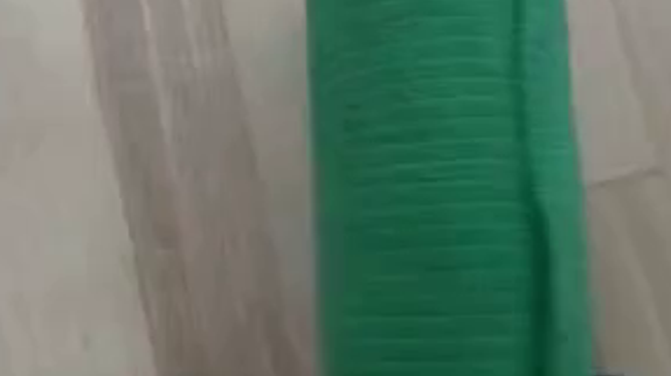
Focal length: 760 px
- Where along the depth axis is the green ribbed roll located at 459,265, counting from the camera? If it isn't there, say "absent".
- approximately 0.091 m
- does the camera sit more than 0.3 m from pixel 8,141
True or false?
- false
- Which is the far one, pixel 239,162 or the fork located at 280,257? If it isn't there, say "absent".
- absent
- Tell me how far into the scene pixel 134,33 sits, measured from the camera.
- approximately 0.135 m
